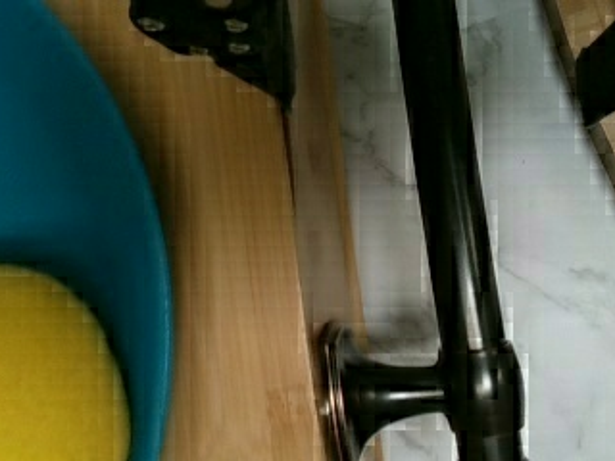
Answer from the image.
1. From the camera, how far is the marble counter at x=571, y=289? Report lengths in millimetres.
275 mm
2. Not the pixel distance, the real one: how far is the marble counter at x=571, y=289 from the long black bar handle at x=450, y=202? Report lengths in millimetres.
112 mm
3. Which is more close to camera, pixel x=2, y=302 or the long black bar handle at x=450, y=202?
pixel x=2, y=302
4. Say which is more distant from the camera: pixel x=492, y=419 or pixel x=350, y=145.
pixel x=350, y=145
